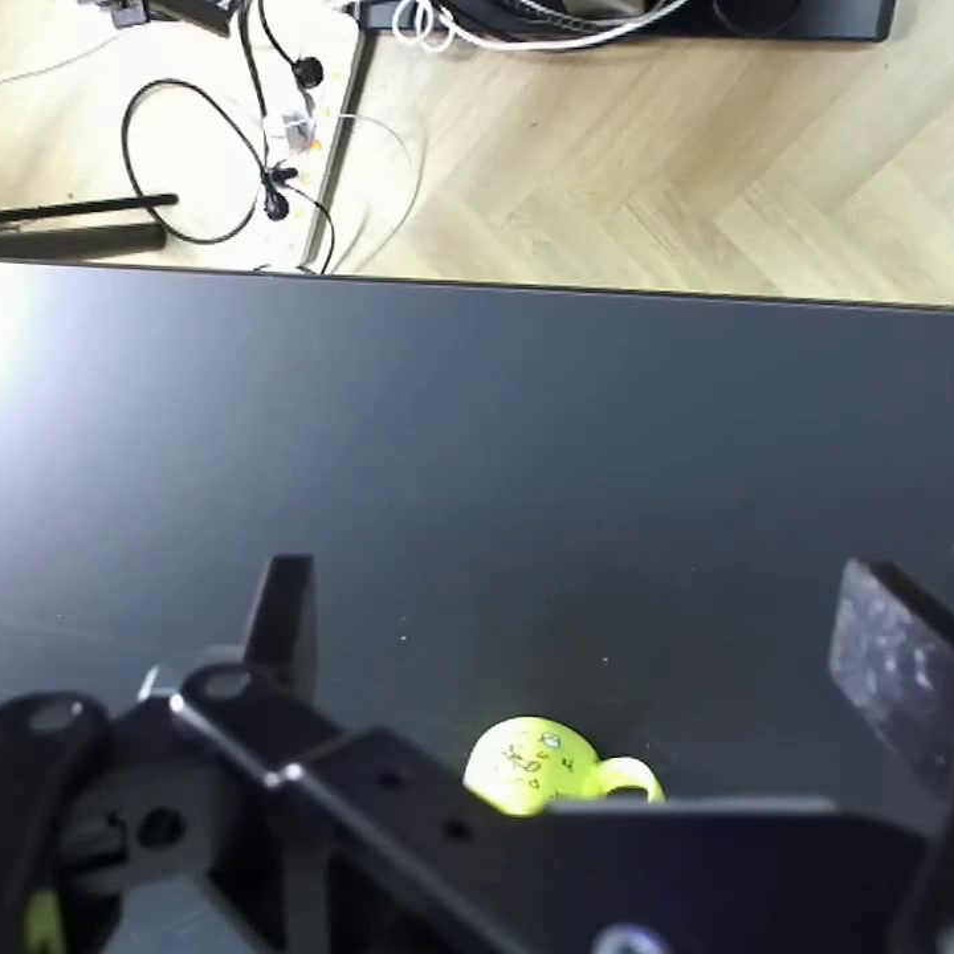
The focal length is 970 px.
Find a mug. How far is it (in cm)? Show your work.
Pixel: (533, 763)
Edge pixels: (467, 765), (647, 765)
Size in the image = 647 - 467 = 180 px
True size ≈ 10.2 cm
Depth = focal length · true size / size in the image = 970 · 10.2 / 180 = 55.0 cm
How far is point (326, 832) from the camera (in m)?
0.09
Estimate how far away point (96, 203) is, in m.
1.41
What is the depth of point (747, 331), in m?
0.50
